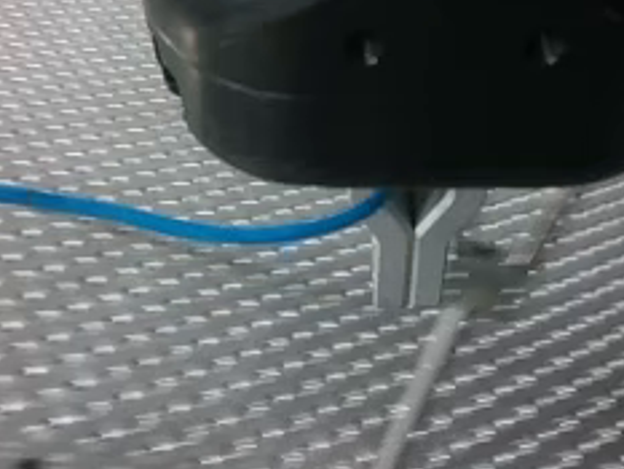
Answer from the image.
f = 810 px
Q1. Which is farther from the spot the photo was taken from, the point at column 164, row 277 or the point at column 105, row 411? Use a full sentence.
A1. Given the point at column 164, row 277 and the point at column 105, row 411, the farther one from the lens is the point at column 164, row 277.

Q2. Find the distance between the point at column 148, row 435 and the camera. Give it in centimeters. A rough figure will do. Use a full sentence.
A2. The point at column 148, row 435 appears at a camera distance of 32 cm.

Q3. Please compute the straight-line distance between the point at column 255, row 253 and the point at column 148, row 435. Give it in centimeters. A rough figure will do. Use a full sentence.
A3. Taking depth into account, the point at column 255, row 253 and the point at column 148, row 435 are 13 cm apart.

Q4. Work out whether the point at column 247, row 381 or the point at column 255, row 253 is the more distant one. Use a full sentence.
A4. Checking the point at column 247, row 381 against the point at column 255, row 253, the farther from the camera turns out to be the point at column 255, row 253.

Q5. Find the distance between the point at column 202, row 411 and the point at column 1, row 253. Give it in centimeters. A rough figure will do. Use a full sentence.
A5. In the real scene, the point at column 202, row 411 and the point at column 1, row 253 are separated by 13 cm, point to point.

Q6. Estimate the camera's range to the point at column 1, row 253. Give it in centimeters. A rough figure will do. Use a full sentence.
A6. The z-distance from the camera to the point at column 1, row 253 is 39 cm.

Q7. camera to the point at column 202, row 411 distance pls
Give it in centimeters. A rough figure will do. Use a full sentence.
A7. The distance from the camera to the point at column 202, row 411 is 34 cm.

